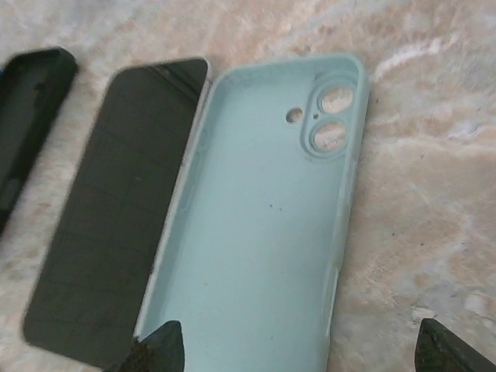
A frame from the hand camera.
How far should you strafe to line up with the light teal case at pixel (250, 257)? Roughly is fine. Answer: 2 centimeters left
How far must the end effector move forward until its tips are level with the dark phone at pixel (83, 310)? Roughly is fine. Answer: roughly 6 centimeters
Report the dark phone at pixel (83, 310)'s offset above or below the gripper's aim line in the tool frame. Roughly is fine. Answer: 4 centimeters down
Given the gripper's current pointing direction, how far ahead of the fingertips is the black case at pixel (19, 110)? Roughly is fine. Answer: roughly 17 centimeters
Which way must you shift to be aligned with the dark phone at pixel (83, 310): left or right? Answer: left
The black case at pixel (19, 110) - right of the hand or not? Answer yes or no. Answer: no
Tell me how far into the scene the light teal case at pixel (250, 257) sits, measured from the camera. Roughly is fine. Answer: roughly 15 centimeters
